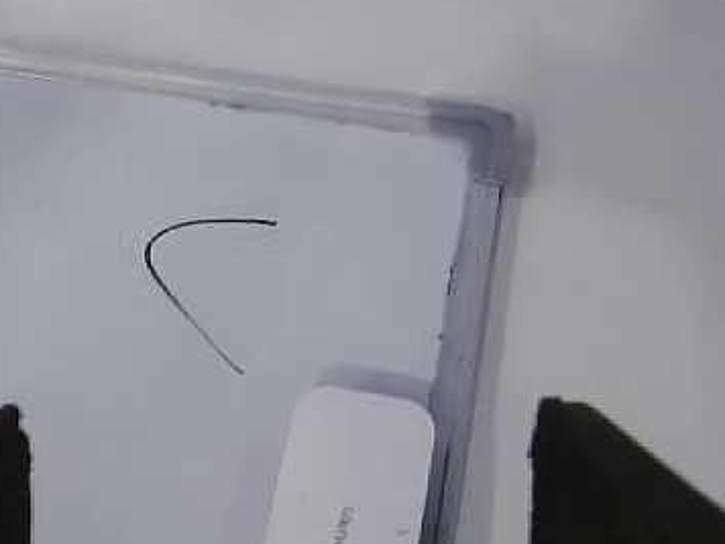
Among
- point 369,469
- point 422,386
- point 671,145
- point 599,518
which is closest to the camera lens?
point 599,518

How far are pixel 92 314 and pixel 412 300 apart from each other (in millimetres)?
157

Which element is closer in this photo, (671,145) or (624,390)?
(624,390)

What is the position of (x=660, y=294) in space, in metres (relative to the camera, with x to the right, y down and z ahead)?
(0.141, 0.011, 0.491)

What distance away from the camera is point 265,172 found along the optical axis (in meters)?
0.52

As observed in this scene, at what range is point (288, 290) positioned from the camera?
489 mm

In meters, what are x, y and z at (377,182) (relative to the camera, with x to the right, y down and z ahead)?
(0.008, -0.046, 0.515)

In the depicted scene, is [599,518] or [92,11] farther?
[92,11]

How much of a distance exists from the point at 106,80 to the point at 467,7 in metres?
0.21

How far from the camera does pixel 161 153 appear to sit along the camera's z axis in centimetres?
52.6

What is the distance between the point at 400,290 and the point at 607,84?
0.17 m

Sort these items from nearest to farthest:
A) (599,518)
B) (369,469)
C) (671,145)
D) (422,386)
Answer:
1. (599,518)
2. (369,469)
3. (422,386)
4. (671,145)

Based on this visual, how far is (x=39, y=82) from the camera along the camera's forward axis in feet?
1.80

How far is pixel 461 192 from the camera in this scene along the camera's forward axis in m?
0.51

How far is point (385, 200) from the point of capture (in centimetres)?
51.0

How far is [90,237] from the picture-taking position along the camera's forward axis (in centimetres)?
50.4

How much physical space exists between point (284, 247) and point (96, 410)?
12.1 centimetres

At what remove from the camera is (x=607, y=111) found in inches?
21.22

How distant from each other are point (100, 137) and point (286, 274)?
133mm

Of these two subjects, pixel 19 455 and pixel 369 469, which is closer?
pixel 19 455

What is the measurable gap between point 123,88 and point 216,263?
0.12m

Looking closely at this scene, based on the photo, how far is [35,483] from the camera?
44.6 cm

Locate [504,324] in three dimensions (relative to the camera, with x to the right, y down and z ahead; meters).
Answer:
(0.067, 0.025, 0.485)
